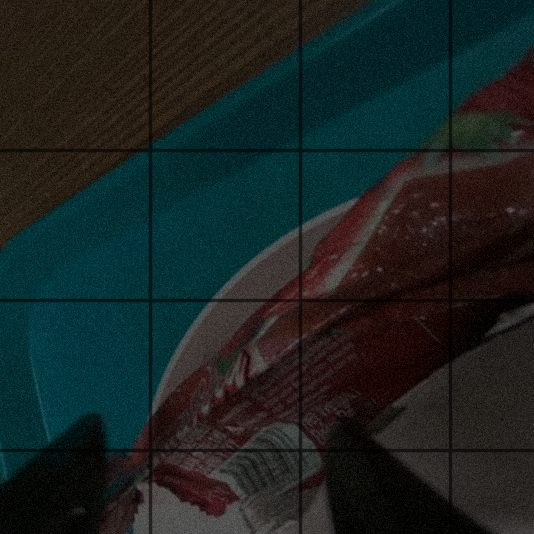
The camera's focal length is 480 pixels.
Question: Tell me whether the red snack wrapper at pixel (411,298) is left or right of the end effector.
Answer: right

